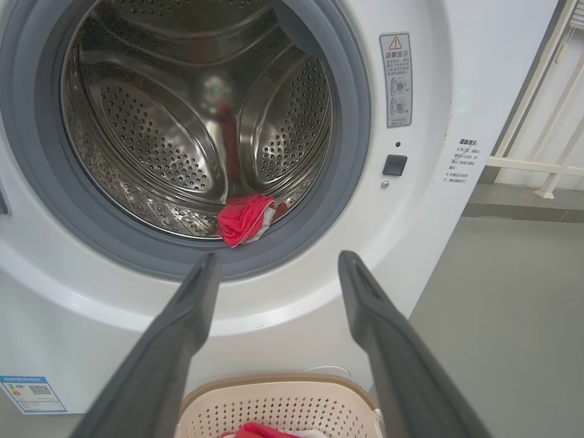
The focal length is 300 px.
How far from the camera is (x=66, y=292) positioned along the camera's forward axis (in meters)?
0.331

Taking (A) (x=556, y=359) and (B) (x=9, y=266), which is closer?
(B) (x=9, y=266)

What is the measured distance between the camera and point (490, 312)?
0.817 meters

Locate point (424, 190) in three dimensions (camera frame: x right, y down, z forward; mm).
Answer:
(144, -30, 326)

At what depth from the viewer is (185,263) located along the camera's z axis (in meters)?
0.353

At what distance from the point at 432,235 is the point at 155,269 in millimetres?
331

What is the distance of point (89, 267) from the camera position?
12.83 inches

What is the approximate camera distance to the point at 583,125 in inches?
53.25

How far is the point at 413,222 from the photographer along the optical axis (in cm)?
34.3

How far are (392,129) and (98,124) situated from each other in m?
0.486

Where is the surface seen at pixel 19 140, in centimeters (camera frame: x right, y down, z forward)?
(-23.9, -6.9, 24.0)

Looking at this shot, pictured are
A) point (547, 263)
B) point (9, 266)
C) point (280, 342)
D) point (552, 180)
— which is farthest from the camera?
point (552, 180)

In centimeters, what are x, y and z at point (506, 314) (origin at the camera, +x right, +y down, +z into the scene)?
(58.1, 26.0, 81.7)

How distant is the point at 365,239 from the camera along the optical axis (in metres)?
0.368

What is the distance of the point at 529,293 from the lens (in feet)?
2.973

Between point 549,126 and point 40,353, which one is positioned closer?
point 40,353

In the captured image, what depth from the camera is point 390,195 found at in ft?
1.115

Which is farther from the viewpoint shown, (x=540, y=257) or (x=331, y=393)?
(x=540, y=257)

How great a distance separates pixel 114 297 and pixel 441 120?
1.360ft

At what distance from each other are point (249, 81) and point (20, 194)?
42.0cm

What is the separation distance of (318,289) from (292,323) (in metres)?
0.058

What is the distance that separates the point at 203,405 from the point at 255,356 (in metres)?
0.096

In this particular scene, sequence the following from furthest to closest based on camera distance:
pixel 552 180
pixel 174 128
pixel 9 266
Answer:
pixel 552 180 → pixel 174 128 → pixel 9 266
